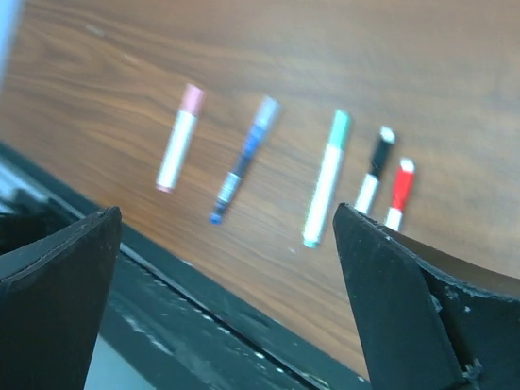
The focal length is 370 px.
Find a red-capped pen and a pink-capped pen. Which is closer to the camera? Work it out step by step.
Red-capped pen: at (399, 192), depth ≈ 29.5 cm
Pink-capped pen: at (179, 137), depth ≈ 41.9 cm
Depths: 29.5 < 41.9
Closer to the camera: red-capped pen
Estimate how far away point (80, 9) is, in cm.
53.3
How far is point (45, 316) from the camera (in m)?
0.09
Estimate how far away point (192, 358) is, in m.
0.40
